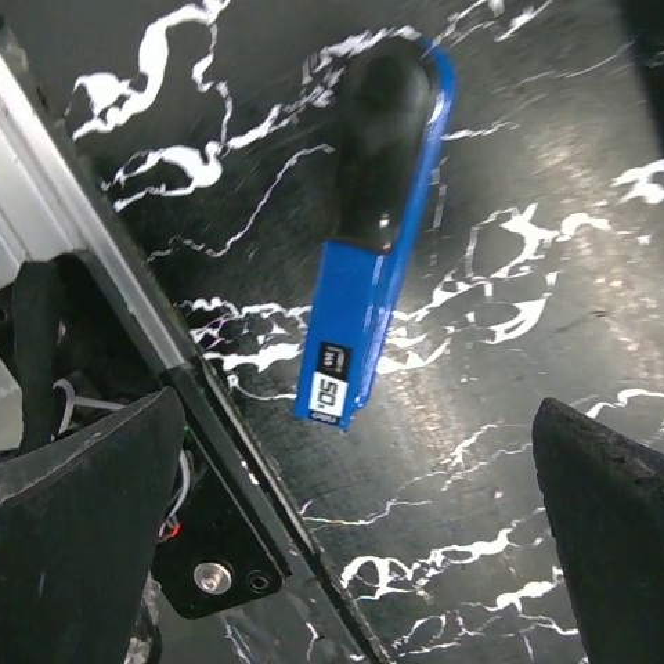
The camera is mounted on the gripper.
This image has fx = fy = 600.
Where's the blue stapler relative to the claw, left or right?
right

